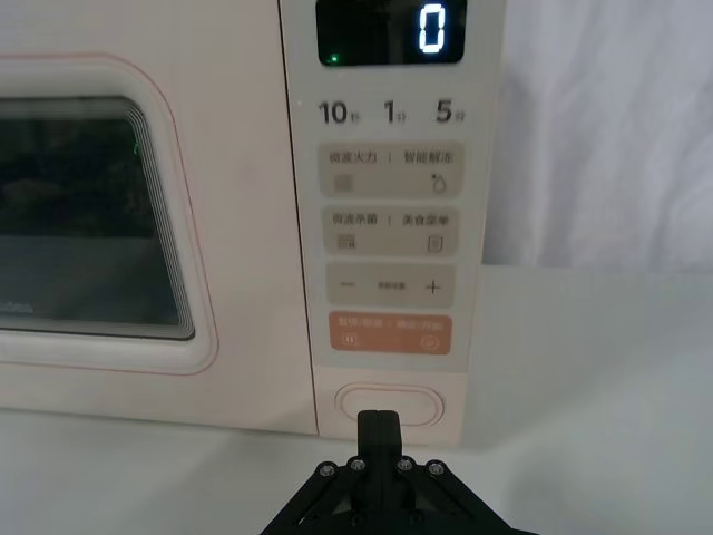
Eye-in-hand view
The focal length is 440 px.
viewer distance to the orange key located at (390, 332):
21.1 cm
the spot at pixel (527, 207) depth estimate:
51.8 cm
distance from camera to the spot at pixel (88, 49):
17.0 cm
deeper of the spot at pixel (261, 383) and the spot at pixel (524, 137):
The spot at pixel (524, 137)
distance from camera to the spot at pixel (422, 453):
25.6 cm
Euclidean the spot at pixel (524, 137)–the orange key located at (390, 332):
36.8 cm
